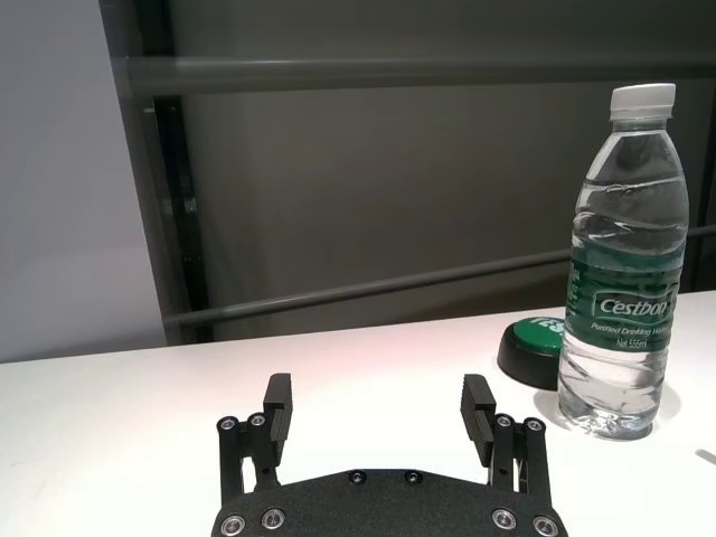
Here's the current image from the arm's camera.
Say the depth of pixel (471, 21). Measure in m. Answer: 0.829 m
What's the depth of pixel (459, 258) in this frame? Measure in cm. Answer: 98.6 cm
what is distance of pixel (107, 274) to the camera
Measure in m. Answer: 0.468 m
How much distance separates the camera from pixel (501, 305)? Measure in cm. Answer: 103.7 cm
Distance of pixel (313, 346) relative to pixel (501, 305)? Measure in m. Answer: 0.701 m
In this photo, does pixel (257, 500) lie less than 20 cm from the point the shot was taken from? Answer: yes
